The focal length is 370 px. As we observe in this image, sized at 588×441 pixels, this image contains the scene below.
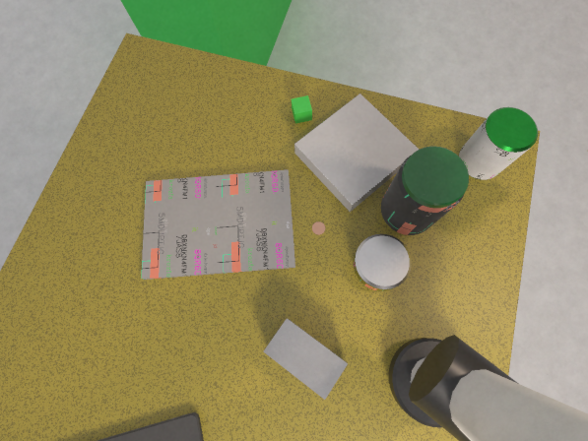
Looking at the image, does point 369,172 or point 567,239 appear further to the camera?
point 567,239

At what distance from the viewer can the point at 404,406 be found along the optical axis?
0.500 m

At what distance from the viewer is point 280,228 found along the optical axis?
60.2 centimetres

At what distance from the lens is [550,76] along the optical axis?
1728mm

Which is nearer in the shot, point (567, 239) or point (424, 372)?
point (424, 372)

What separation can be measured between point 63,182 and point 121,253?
0.175 metres

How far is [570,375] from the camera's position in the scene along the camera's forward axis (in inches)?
53.77

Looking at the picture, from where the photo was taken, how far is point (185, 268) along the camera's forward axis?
59.0 centimetres

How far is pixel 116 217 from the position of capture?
0.629 m

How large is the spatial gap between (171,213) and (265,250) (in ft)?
0.559

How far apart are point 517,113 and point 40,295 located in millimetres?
785

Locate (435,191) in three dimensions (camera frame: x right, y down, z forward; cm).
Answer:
(18.0, -3.7, 46.4)

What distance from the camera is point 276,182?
0.625 metres

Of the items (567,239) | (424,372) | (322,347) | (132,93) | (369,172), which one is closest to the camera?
(424,372)

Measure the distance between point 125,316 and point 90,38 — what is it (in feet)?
6.124

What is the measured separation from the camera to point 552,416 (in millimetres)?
227

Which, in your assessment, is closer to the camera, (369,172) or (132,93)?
(369,172)

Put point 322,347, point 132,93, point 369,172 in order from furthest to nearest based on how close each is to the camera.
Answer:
point 132,93 > point 369,172 > point 322,347

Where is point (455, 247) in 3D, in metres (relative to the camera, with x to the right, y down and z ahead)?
(0.261, 0.044, 0.592)

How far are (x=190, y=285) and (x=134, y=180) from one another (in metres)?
0.215

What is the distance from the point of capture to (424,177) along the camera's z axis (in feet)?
1.542

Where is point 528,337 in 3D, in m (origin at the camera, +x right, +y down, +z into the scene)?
(0.900, 0.448, 1.409)

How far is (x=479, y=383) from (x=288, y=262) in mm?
321
